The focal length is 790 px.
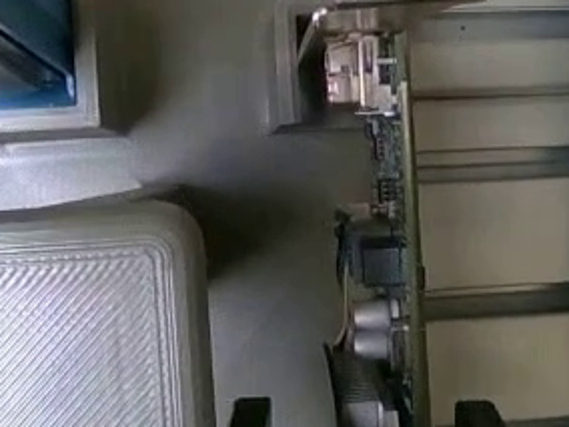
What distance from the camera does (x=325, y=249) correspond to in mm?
217

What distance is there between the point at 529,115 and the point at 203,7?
0.097 meters

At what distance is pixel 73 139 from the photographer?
20.6 cm

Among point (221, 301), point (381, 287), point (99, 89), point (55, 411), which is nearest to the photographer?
point (55, 411)

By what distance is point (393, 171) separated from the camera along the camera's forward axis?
0.141m

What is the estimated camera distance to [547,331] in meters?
0.226

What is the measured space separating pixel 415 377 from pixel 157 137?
0.343ft

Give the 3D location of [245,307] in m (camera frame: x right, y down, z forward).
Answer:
(-0.010, 0.025, 0.216)

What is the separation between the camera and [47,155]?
210mm

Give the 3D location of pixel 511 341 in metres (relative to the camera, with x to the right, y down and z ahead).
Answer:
(0.065, 0.037, 0.226)

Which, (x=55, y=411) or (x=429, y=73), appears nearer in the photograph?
(x=55, y=411)

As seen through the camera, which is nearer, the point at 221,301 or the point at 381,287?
the point at 381,287

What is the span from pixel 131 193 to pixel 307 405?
7.5 cm

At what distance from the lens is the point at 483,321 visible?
22.5 centimetres

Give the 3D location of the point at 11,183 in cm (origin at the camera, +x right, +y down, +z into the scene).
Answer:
(-7.2, -0.8, 21.0)

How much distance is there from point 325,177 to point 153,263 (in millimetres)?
145

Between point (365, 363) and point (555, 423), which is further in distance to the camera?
point (555, 423)

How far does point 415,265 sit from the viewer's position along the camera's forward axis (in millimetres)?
137

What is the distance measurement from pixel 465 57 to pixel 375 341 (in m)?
0.106

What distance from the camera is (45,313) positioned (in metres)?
0.073

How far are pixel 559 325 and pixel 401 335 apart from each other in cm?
10.5

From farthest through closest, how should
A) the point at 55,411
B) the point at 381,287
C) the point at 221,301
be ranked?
the point at 221,301 > the point at 381,287 > the point at 55,411

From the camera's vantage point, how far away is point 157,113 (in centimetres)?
21.2
